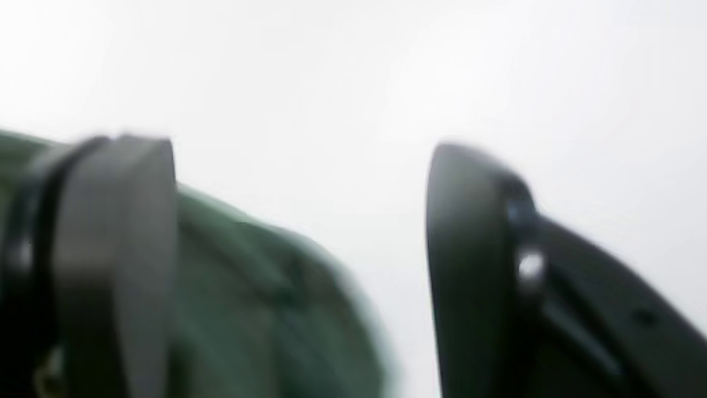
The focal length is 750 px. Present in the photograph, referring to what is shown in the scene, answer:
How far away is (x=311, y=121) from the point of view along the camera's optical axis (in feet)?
0.73

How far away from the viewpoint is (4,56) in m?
0.19

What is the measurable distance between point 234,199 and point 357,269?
45 millimetres

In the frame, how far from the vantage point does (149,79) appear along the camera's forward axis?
0.670 ft

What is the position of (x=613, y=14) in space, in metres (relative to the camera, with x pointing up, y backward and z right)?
(0.062, -0.268, 0.087)

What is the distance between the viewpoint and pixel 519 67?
254mm

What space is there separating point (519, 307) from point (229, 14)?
0.509 ft

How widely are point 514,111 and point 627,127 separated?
0.05 metres

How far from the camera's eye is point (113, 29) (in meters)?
0.20

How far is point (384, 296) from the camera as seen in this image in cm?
23.6

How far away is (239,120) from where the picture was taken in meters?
0.21

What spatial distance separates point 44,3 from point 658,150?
210mm

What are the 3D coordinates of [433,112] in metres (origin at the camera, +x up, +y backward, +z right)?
(0.027, -0.242, 0.024)

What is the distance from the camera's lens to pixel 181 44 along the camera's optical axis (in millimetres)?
208

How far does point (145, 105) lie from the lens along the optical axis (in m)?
0.20

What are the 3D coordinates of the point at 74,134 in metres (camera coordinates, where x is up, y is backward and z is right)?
(0.017, -0.196, -0.075)
